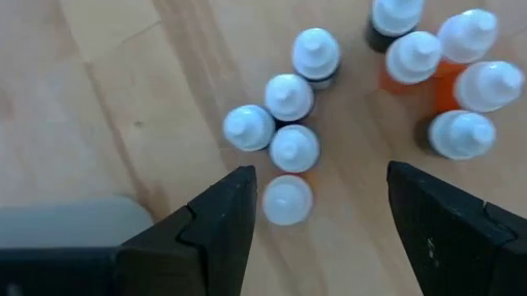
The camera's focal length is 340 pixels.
Input: Looking at the wrist feed, should the fingers be moved up or down to point at the small white-capped food coloring bottles near x=288, y=128?
Output: To face the small white-capped food coloring bottles near x=288, y=128 head-on, the arm should shift in its camera frame up.
Input: distance left right from fingers to the small white-capped food coloring bottles near x=288, y=128? Answer in m. Round it.
Output: The horizontal offset in the image from the tool tip to the small white-capped food coloring bottles near x=288, y=128 is 0.01 m left.
Input: Please tell me the depth of the small white-capped food coloring bottles near x=288, y=128 as seen from the camera. Answer in m. Round it.
Output: The small white-capped food coloring bottles near x=288, y=128 sits 0.12 m from the camera.
